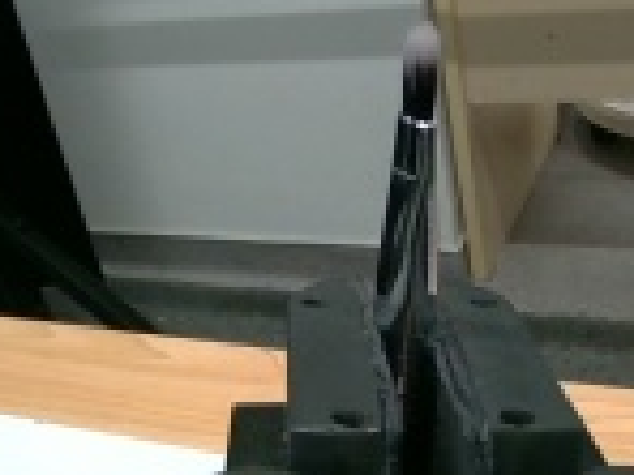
range to the surface at (336, 207): 1.57m.
depth at the surface at (134, 74): 1.57m.
range to the surface at (554, 32): 1.33m.
